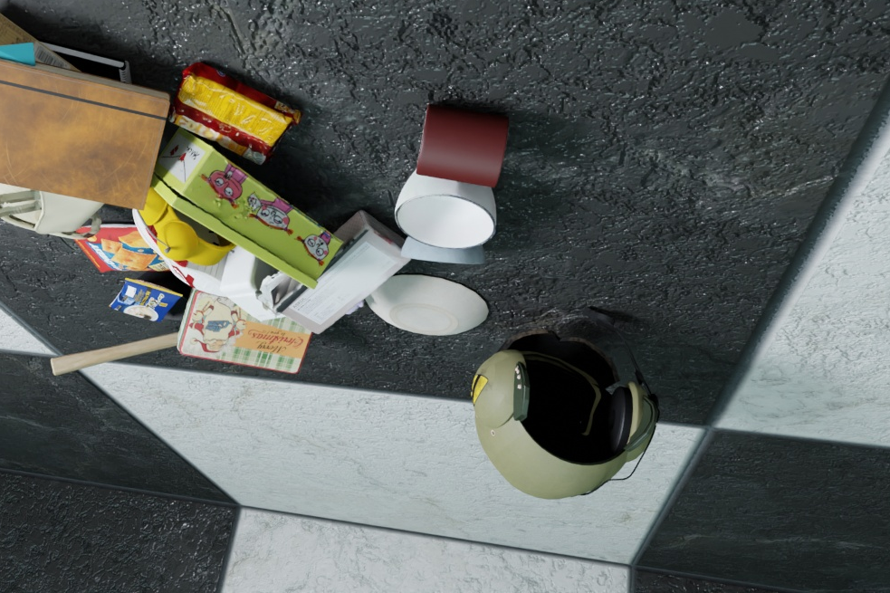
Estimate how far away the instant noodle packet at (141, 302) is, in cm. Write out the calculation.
Edge pixels: (109, 306), (182, 296)
Physical size ≈ 11.5 cm
Apparent size = √((182 - 109)² + (306 - 296)²) = 74 px
Focal length ≈ 830 px
Distance = focal length × physical size / apparent size = 830 × 11.5 / 74 = 129.0 cm
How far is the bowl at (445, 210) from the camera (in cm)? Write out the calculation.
Edge pixels: (394, 210), (496, 210)
Physical size ≈ 11.7 cm
Apparent size = 496 - 394 = 102 px
Distance = focal length × physical size / apparent size = 830 × 11.7 / 102 = 95.2 cm
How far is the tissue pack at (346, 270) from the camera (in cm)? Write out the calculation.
Edge pixels: (290, 319), (390, 229)
Physical size ≈ 18.1 cm
Apparent size = √((390 - 290)² + (319 - 229)²) = 135 px
Distance = focal length × physical size / apparent size = 830 × 18.1 / 135 = 111.3 cm
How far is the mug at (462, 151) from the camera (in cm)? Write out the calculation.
Edge pixels: (421, 137), (505, 152)
Physical size ≈ 8.8 cm
Apparent size = √((505 - 421)² + (152 - 137)²) = 85 px
Distance = focal length × physical size / apparent size = 830 × 8.8 / 85 = 85.9 cm
